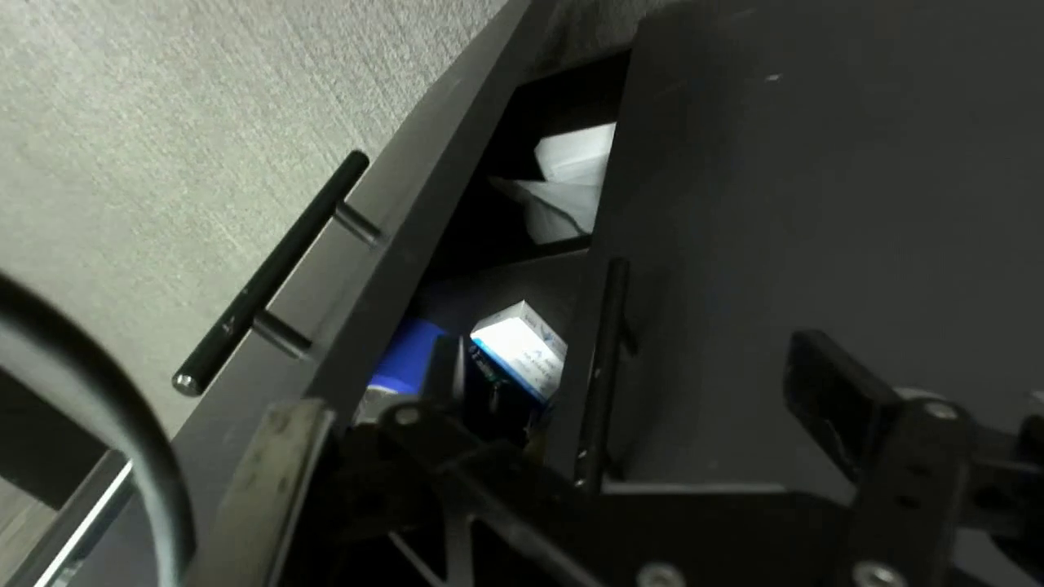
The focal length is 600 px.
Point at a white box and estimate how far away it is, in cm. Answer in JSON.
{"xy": [512, 335], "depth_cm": 51.7}
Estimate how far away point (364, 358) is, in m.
0.233
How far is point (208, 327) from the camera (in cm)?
157.9
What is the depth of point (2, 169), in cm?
132.0
